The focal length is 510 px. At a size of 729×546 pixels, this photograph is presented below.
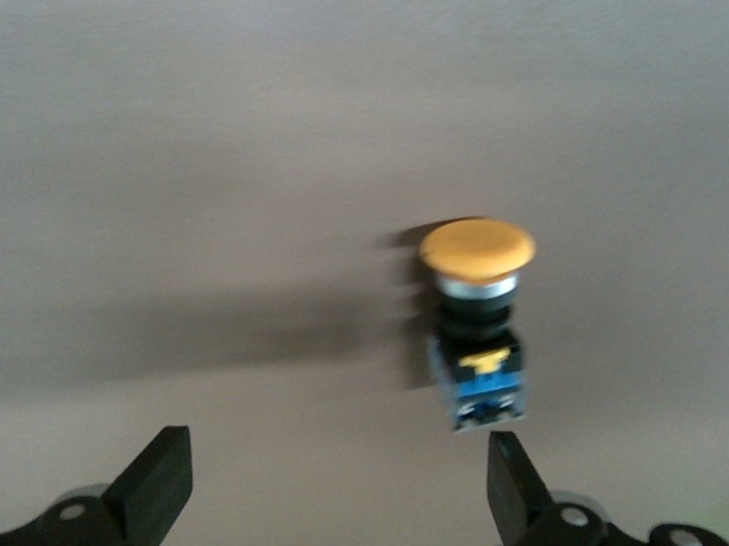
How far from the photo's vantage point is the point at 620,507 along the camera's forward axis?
306 millimetres

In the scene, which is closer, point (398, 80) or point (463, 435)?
point (398, 80)

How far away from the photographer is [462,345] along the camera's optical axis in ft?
0.63

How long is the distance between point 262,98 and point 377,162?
0.04m

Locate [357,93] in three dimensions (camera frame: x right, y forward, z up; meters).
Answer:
(-0.002, 0.170, 0.061)

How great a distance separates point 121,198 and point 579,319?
19.8 cm

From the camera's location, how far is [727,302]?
0.24 metres

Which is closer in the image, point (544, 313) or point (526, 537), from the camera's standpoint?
point (526, 537)

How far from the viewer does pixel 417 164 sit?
0.18m

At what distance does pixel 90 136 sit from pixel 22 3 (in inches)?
1.54

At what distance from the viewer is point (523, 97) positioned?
0.18 meters

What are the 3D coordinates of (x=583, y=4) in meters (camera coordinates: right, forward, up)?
(0.074, 0.167, 0.091)

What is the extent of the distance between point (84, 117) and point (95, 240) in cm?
4.3

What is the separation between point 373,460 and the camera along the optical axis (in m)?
0.25

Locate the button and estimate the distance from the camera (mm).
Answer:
(476, 321), 187 mm

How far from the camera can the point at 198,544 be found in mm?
261

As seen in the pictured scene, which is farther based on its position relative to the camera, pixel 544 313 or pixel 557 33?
pixel 544 313

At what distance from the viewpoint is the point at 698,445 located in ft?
0.95
